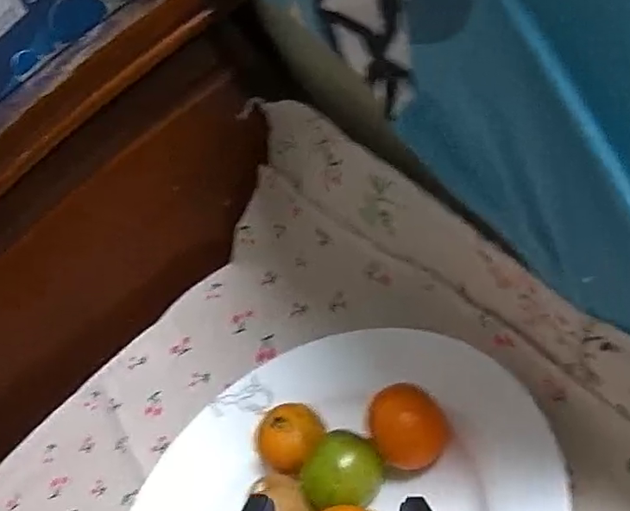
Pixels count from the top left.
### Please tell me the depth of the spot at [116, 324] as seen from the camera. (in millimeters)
434mm

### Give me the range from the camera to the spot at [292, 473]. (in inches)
9.9in

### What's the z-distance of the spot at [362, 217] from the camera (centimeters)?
29.5cm

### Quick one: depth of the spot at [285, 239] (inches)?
15.0in

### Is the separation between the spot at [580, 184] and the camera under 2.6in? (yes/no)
No

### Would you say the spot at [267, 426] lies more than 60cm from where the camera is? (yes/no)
No

